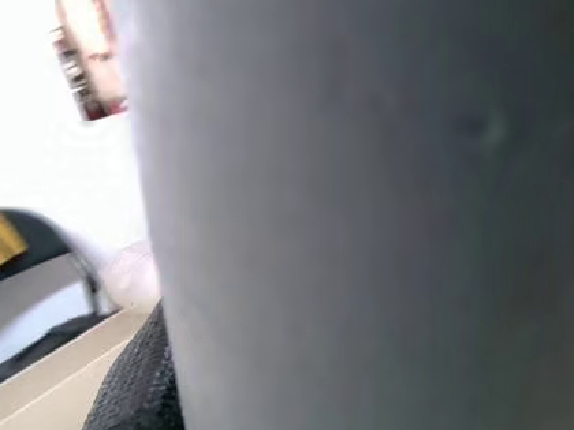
> In this picture, how far from the camera is point (x=151, y=359)? Report lengths in metres.
0.070 metres
> Point (x=215, y=333) closer than 0.1 metres to the lens?
yes
> Check: point (x=402, y=153) nearer than 0.02 metres to camera?
no
> Distance of point (x=489, y=190) from camera < 0.023 metres?
no
